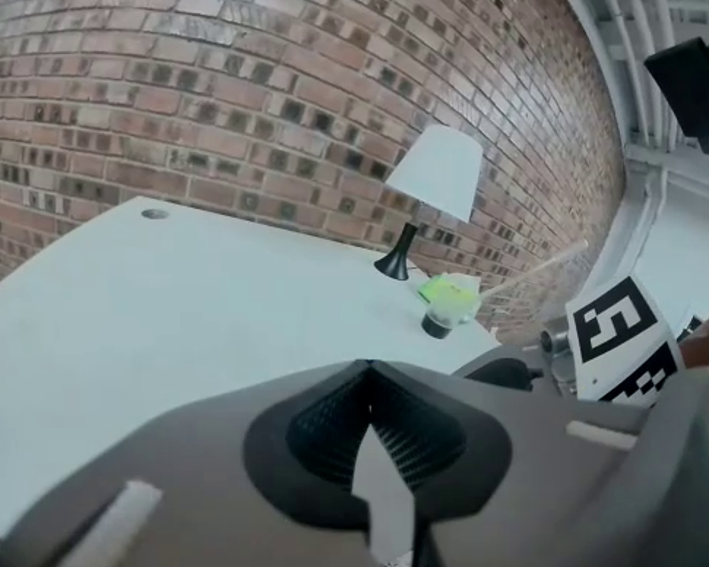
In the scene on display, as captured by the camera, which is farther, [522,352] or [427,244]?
[427,244]

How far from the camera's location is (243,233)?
0.443 m

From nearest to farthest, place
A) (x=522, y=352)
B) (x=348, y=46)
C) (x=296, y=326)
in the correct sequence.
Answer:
(x=522, y=352), (x=296, y=326), (x=348, y=46)

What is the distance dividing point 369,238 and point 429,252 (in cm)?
25.6

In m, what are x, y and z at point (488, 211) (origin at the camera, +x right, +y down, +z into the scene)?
(0.546, -0.282, 0.768)

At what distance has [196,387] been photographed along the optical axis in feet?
0.527

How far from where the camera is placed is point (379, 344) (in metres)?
0.304

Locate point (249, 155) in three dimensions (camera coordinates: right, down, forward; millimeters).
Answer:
(-251, -291, 436)

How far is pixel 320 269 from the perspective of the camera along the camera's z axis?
1.427 ft

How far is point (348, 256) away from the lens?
0.556m

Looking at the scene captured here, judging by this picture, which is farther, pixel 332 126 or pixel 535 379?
pixel 332 126

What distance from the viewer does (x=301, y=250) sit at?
482 mm

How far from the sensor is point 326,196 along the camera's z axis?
551 mm

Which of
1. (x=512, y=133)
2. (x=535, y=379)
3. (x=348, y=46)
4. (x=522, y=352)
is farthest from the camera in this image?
(x=512, y=133)

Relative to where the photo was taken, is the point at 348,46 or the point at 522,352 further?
the point at 348,46

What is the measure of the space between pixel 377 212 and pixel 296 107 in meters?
0.360

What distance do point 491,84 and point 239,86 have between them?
77.7 cm

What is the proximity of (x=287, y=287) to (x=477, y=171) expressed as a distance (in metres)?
0.451

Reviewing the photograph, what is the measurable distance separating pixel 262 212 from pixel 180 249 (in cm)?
25.5

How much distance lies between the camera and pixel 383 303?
0.411 metres

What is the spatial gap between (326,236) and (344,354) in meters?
0.420

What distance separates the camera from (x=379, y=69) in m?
0.395

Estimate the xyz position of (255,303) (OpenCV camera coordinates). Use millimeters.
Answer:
(-131, 28, 282)
